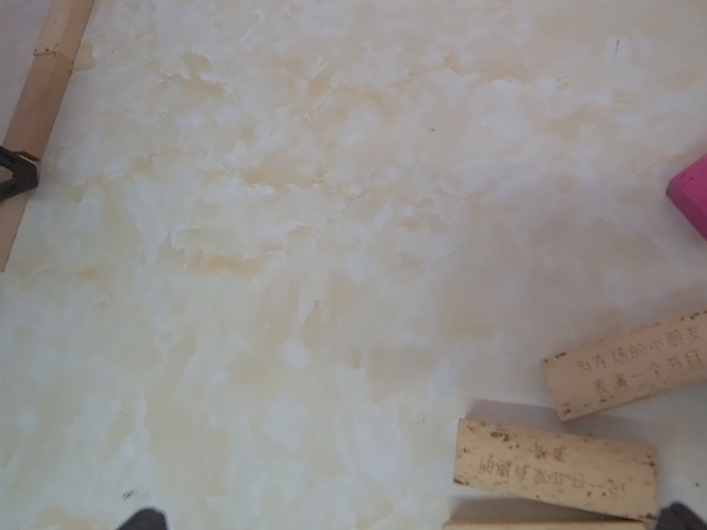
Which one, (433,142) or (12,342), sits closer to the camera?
(433,142)

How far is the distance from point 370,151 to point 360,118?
0.02 metres

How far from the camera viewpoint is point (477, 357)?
0.743 ft

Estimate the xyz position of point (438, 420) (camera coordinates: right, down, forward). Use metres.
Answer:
(0.040, 0.065, 0.226)

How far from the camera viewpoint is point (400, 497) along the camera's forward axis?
0.733ft

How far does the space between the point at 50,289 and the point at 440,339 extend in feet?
0.84

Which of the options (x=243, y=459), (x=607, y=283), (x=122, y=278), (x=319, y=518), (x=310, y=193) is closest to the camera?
(x=607, y=283)

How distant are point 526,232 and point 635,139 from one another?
66mm

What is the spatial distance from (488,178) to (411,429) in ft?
0.39

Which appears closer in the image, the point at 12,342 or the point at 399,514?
the point at 399,514

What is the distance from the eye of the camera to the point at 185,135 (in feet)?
1.10

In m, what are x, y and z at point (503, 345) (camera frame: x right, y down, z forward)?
(0.069, 0.034, 0.223)

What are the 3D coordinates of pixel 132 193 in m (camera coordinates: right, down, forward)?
(-0.141, -0.044, 0.339)

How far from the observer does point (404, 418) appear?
232 mm

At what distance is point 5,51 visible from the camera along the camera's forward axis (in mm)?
439

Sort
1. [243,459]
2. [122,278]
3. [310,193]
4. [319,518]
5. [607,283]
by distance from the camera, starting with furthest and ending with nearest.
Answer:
[122,278] > [310,193] > [243,459] > [319,518] > [607,283]

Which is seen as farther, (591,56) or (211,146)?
(211,146)

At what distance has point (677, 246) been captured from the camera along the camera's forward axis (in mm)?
205

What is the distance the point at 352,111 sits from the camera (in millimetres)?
291

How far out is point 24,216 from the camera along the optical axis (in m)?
0.37

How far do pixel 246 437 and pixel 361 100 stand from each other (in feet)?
0.60

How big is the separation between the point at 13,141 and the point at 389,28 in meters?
0.28

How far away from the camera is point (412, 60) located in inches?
11.22
